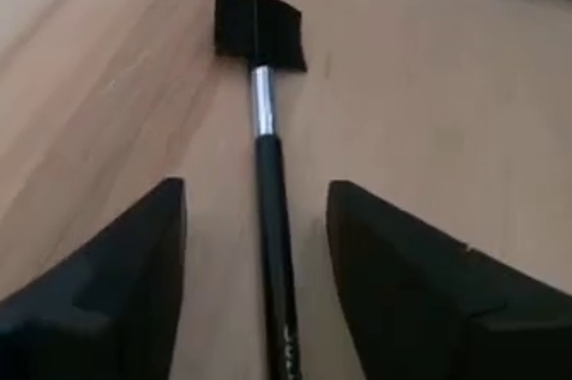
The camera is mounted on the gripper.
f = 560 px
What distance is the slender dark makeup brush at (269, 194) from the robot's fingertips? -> Approx. 0.005 m
